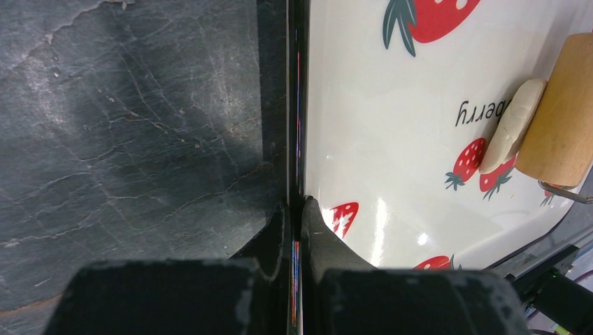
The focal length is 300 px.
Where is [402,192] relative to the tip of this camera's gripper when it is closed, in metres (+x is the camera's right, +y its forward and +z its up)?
(0.067, 0.046, 0.003)

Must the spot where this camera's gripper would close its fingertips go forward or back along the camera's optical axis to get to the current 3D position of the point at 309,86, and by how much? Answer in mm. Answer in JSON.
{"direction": "back", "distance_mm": 19}

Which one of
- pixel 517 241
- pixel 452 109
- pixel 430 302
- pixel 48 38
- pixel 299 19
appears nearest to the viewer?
pixel 430 302

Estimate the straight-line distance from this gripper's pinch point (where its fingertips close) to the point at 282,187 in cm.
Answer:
1.2

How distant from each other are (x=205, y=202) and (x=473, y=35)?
16.6 cm

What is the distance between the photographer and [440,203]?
223mm

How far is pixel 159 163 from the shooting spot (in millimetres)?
115

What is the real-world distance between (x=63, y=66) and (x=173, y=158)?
0.044 m

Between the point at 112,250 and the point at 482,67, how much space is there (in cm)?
21.6

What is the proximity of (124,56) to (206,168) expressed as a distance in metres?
0.049

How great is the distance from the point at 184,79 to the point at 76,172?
0.160ft

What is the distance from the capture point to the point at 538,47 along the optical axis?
0.201 metres

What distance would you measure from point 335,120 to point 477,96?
4.30 inches

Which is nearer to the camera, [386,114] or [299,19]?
[299,19]

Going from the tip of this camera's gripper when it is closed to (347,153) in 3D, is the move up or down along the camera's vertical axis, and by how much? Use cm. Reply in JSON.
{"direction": "up", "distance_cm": 2.6}

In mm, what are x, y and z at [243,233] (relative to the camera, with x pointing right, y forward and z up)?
(-28, 148, -32)

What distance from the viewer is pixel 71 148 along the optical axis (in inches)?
3.89

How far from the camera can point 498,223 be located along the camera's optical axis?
292 millimetres

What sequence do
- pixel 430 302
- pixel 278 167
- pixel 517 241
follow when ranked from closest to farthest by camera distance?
pixel 430 302
pixel 278 167
pixel 517 241

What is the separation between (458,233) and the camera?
0.258m

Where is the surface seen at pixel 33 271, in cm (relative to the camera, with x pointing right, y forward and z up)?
(-9.7, 10.8, -3.7)

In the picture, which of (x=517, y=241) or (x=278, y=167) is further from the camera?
(x=517, y=241)

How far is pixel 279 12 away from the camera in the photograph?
0.375ft

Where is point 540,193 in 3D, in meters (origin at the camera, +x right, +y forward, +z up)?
(0.251, 0.314, -0.026)

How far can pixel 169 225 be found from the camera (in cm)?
12.7

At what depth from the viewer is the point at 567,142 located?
7.71 inches
